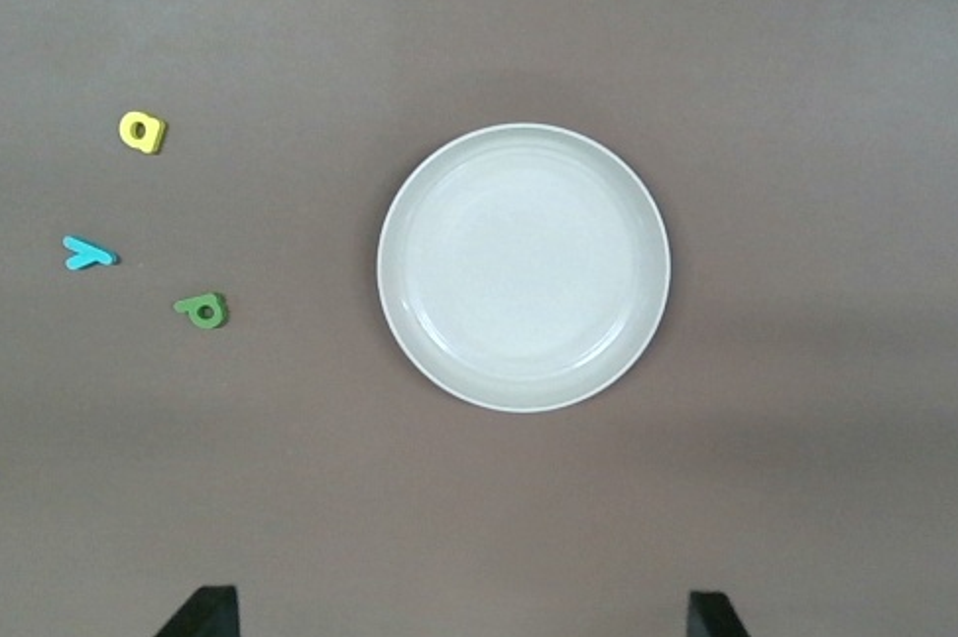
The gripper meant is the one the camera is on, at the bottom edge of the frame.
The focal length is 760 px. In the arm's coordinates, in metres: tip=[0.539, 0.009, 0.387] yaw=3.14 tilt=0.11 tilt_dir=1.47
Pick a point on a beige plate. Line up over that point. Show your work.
Beige plate: pixel (524, 266)
Spot straight below the gripper: (504, 294)
Gap right in the image ≈ 0.014 m
Gap up in the image ≈ 0.020 m
Image right, in the arm's axes = (cos(yaw), sin(yaw)) = (cos(3.14), sin(3.14)) = (-1.000, 0.002)
Image up, in the arm's axes = (-sin(yaw), cos(yaw)) = (-0.002, -1.000)
Move = gap right × image right + gap up × image up = 0.014 × (-1.000, 0.002) + 0.020 × (-0.002, -1.000) = (-0.014, -0.020) m
Goal = tip + move = (0.539, 0.009) + (-0.014, -0.020) = (0.525, -0.011) m
Distance to move = √((-0.014)² + (-0.020)²) = 0.024 m
Lined up to begin with (within 0.02 m)? 0.024 ≥ 0.02, so no
